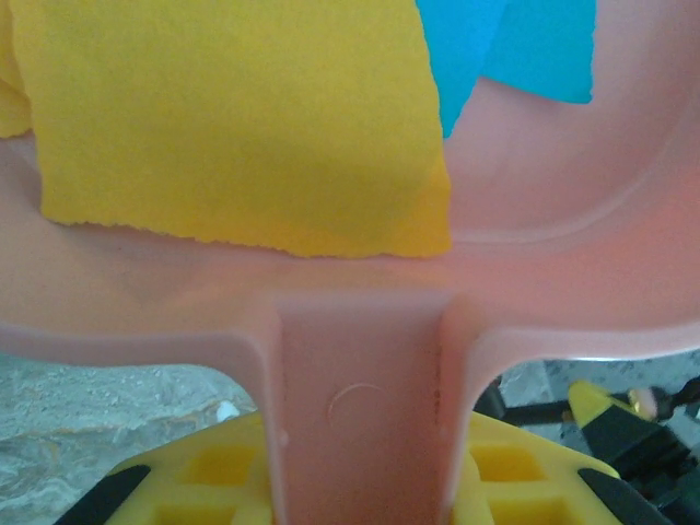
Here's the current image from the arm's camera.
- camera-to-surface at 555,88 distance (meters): 0.075
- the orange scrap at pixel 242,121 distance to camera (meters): 0.073
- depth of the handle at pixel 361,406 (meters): 0.061
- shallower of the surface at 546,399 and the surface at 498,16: surface at 498,16
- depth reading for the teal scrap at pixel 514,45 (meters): 0.073
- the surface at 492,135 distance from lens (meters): 0.079
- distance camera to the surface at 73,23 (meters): 0.069
